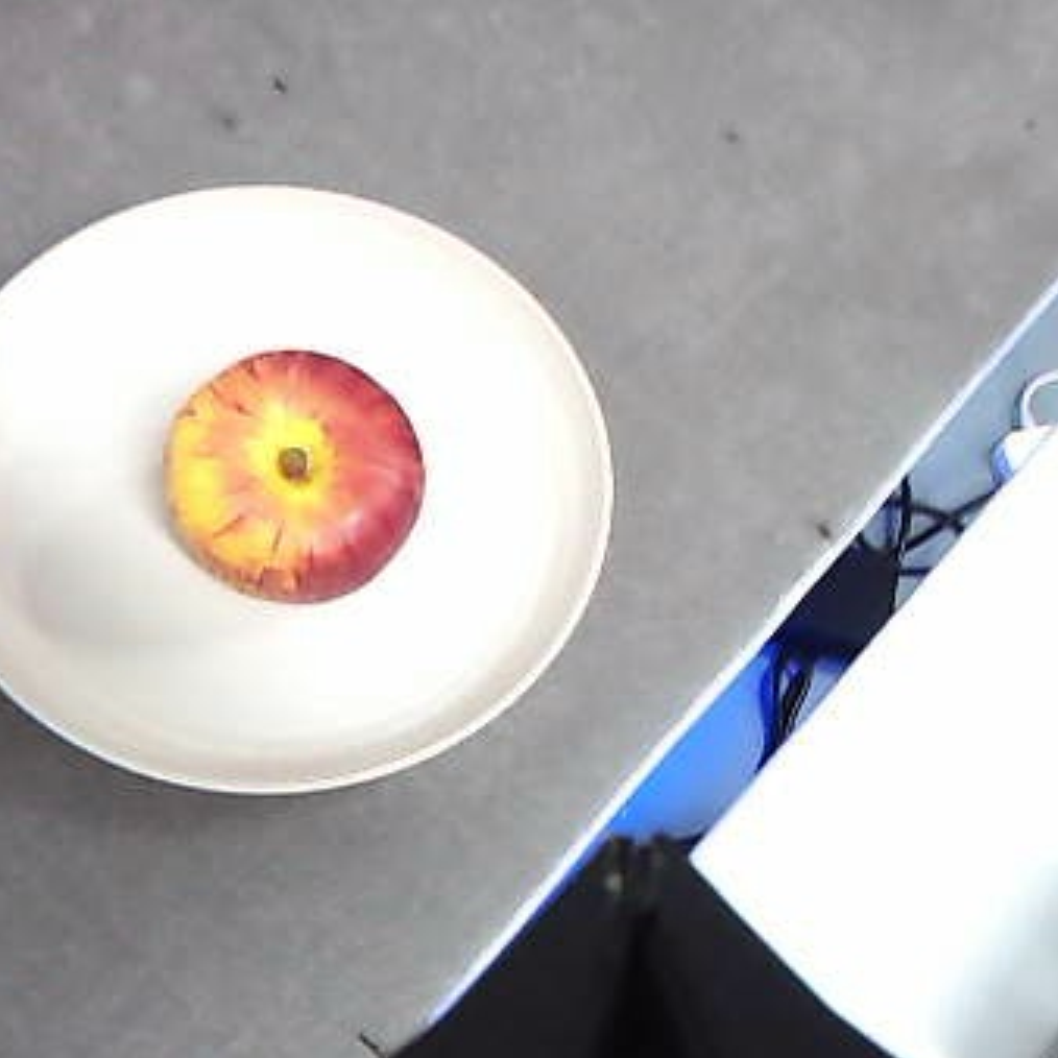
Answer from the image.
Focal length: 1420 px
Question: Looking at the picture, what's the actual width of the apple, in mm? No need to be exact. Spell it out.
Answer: sixty-nine millimetres

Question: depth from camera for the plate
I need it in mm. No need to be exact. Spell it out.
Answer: four hundred fourteen millimetres

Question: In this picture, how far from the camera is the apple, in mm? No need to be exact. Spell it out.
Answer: three hundred eighty-nine millimetres

